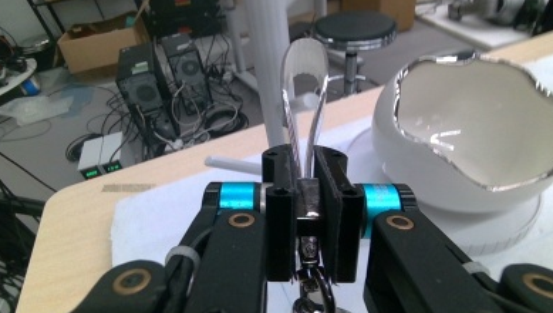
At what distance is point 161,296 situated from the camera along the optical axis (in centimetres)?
5.4

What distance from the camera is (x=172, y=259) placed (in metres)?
0.066

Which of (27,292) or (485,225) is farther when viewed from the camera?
(27,292)

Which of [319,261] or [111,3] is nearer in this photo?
[319,261]

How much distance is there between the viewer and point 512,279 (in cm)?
5.6

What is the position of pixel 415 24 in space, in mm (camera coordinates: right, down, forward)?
(1058, -999, 2352)

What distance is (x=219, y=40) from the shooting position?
2459 mm

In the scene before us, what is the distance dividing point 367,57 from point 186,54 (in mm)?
1209

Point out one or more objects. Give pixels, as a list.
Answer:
- slim silver keychain (304, 94)

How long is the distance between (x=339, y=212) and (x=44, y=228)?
0.380 m

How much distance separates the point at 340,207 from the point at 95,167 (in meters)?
1.454

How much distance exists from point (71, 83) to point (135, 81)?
129.9 centimetres

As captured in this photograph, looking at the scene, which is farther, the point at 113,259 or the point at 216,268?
the point at 113,259

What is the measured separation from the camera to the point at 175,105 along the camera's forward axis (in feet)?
5.073

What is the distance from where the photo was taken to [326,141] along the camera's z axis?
0.355 metres

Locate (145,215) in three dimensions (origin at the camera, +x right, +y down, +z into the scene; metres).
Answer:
(-0.133, 0.060, 0.311)

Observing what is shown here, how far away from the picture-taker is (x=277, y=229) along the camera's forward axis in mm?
83

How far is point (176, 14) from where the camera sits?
2.426m
